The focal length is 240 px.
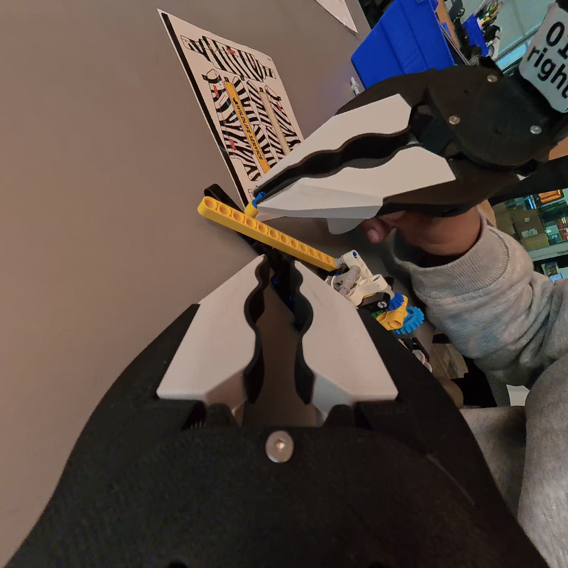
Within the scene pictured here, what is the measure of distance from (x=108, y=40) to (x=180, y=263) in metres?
0.125

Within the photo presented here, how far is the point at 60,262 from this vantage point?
3.66 inches

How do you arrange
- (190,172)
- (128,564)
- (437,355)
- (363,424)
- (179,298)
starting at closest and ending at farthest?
(128,564) < (363,424) < (179,298) < (190,172) < (437,355)

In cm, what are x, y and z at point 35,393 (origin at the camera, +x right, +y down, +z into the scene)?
(-8.4, 3.7, 8.1)

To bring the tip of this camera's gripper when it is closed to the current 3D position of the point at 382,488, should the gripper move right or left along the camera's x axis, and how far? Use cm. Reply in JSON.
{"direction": "right", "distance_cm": 1.8}

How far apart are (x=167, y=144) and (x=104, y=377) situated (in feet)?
0.400

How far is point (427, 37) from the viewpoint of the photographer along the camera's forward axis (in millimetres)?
303

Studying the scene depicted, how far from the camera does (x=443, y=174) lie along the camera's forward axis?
123 mm

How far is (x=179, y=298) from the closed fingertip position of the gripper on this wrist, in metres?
0.066

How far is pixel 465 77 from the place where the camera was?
0.447 ft

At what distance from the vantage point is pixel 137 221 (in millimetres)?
115

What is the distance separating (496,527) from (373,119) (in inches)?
6.39

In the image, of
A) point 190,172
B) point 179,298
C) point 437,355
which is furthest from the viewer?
point 437,355

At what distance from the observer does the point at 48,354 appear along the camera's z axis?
85mm

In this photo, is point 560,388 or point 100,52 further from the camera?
point 560,388

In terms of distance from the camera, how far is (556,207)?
3.839 meters

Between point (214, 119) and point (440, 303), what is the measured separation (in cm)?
25.2

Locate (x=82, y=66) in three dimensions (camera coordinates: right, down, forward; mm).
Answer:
(-97, -105, 115)

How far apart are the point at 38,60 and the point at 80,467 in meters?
0.160

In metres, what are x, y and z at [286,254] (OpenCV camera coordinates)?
(0.002, -0.019, 0.156)

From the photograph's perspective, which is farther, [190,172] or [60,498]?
[190,172]

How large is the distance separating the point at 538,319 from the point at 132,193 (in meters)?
0.347

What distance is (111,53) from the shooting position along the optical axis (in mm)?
125

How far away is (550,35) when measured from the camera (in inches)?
4.46

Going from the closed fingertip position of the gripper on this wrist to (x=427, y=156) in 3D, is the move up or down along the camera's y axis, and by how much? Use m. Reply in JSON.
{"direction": "up", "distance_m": 0.053}

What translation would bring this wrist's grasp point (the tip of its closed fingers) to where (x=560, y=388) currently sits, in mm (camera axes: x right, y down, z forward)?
(235, 103, 50)
